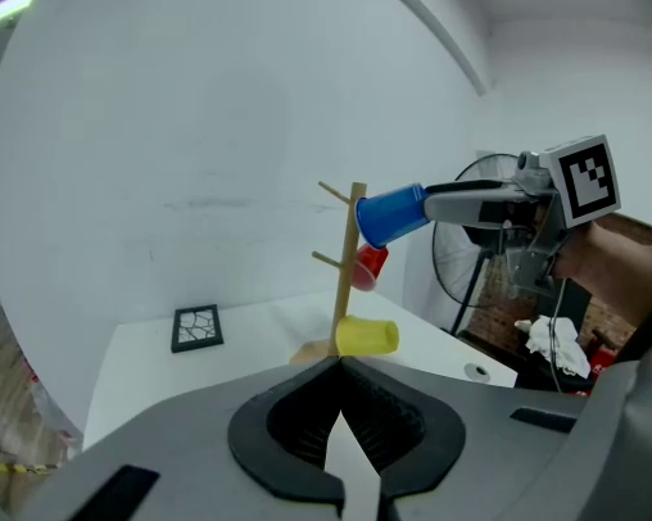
Query: What's the 3D distance point <281, 121> to point <480, 359>? In m, please. Answer in JSON.
Result: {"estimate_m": 0.80}
Query: Which object has the greater depth, point <162, 239> or point <489, 329>? Answer in JSON.
Result: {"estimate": "point <489, 329>"}
Query: Could you estimate how far point <480, 359> is from the camera? In m, please. Answer in JSON.
Result: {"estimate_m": 0.37}
Query: Along the viewing direction, how far away is point <231, 339>? In m, please. Answer in JSON.
Result: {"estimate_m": 0.40}
